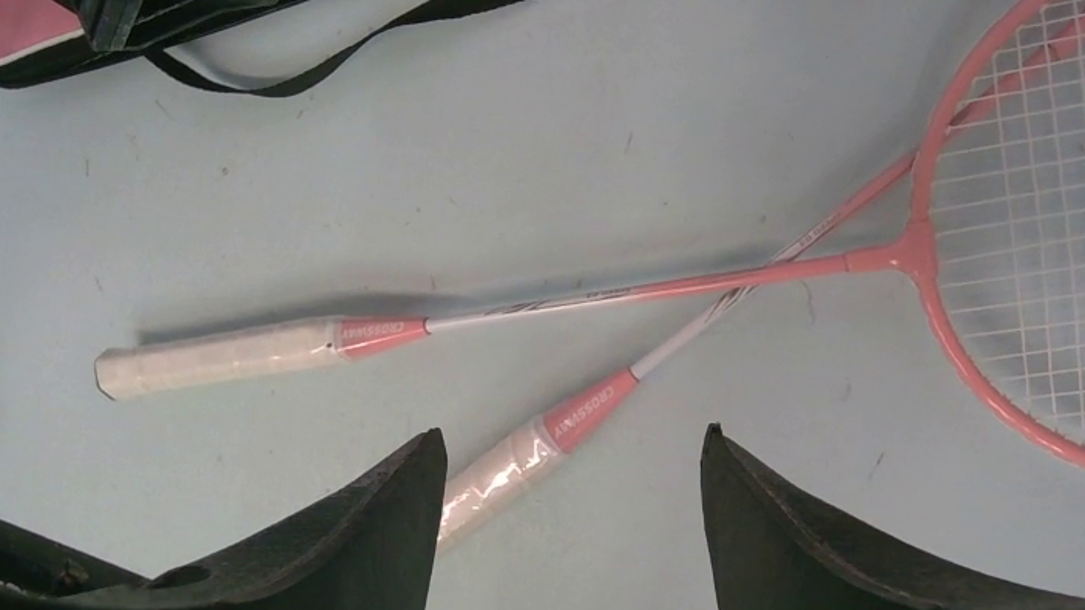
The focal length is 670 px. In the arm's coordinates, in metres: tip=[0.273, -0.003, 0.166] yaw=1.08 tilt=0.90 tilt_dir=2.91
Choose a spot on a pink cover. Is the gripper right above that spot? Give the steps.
Pink cover: pixel (6, 34)
Going straight down, the gripper lands at: (676, 396)
Gap right in the image ≈ -0.378 m
Gap up in the image ≈ 0.197 m
Image right, in the arm's axes = (cos(yaw), sin(yaw)) = (cos(1.08), sin(1.08)) = (0.471, 0.882)
Image up, in the arm's axes = (-sin(yaw), cos(yaw)) = (-0.882, 0.471)
Move = gap right * image right + gap up * image up = -0.378 * (0.471, 0.882) + 0.197 * (-0.882, 0.471) = (-0.352, -0.241) m
New position = tip + move = (0.273, -0.003) + (-0.352, -0.241) = (-0.079, -0.244) m
Distance to move = sqrt((-0.352)^2 + (-0.241)^2) = 0.427 m
Lined up (within 0.02 m)? 0.427 >= 0.02, so no
